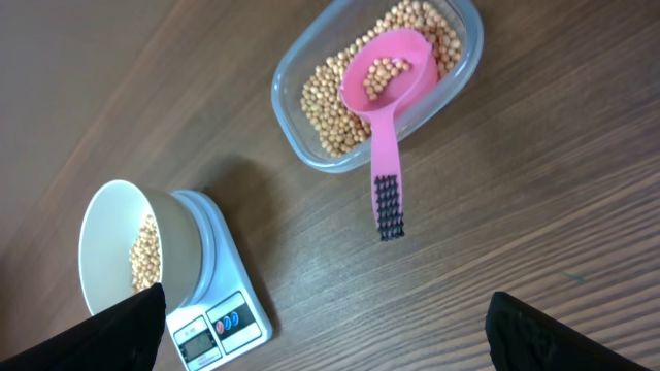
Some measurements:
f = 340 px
1. Using the camera on the wrist, should the hand be nudged up or down to point right at the pink scoop near (x=402, y=44)? Answer in a sentence.
Aiming the end effector at the pink scoop near (x=402, y=44) requires, in the camera image, a move up.
2. For alignment with the bowl near (x=122, y=204), is a rightward move of the end effector required?
Nope
3. Must the jaws be moved left so they line up with the white scale near (x=219, y=326)?
Yep
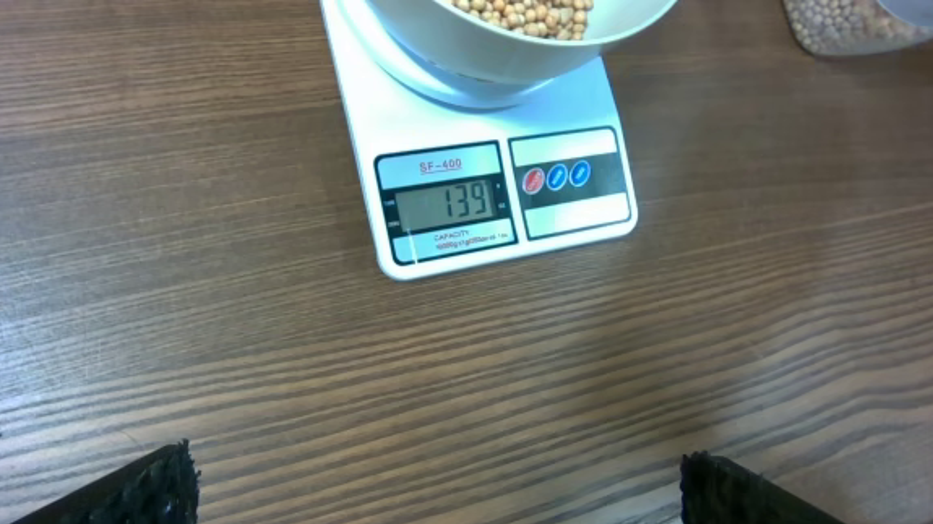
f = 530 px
4. Using the camera on the wrist, should the hand be nudged up or down to point right at the bowl near (x=471, y=47)? Answer in a sentence.
Aiming the end effector at the bowl near (x=471, y=47) requires, in the camera image, a move up.
5. For alignment with the white scale near (x=495, y=172), is a rightward move of the end effector required?
Yep
